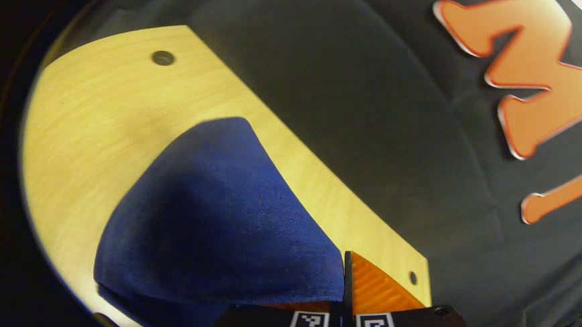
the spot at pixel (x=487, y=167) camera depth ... 31.1 centimeters
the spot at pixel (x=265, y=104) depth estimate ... 50.6 centimeters
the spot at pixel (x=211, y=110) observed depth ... 44.0 centimeters
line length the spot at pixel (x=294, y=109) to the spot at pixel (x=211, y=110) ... 18.7 centimeters
